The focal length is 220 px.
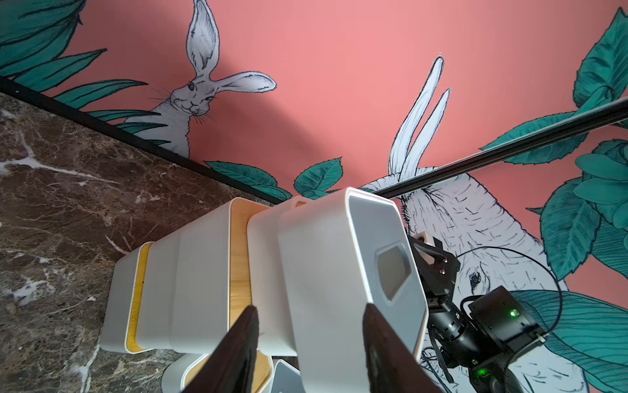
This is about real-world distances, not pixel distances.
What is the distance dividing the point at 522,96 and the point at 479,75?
16.0 cm

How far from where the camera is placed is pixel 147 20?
30.6 centimetres

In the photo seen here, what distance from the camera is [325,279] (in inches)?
6.26

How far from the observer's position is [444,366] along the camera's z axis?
12.95 inches

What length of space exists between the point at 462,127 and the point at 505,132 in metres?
0.155

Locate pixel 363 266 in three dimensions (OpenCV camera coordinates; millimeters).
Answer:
(37, 48, 148)

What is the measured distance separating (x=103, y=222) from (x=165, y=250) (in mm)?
172

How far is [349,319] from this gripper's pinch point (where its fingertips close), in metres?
0.064

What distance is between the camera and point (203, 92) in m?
0.411

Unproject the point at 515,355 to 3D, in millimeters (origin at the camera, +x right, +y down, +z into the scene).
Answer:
(277, 206, 293)

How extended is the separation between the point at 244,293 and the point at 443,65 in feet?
1.638

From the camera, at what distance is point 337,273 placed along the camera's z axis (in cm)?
15.5

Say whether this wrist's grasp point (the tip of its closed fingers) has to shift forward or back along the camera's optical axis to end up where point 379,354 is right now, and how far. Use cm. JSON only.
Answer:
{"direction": "back", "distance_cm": 2.1}

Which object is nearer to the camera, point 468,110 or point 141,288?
point 141,288

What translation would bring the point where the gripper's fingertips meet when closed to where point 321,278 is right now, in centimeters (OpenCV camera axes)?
(1.0, 1.0, 6.6)

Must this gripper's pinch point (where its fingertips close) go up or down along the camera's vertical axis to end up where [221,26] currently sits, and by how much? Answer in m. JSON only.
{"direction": "up", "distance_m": 0.278}

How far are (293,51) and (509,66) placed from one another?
436mm

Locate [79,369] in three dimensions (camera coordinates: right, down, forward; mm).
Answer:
(-299, 219, 287)

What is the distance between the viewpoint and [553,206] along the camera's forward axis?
1.884ft

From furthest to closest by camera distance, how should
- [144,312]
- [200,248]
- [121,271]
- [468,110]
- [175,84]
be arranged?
[468,110], [175,84], [121,271], [144,312], [200,248]

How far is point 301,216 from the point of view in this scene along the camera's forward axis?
0.181 metres

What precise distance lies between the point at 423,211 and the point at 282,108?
583 millimetres

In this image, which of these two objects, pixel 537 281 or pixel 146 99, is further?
pixel 537 281

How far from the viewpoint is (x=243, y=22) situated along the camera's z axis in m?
0.327

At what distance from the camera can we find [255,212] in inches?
9.43

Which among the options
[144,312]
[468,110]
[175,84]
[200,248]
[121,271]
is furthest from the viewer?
[468,110]

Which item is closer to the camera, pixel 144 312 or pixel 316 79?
pixel 144 312
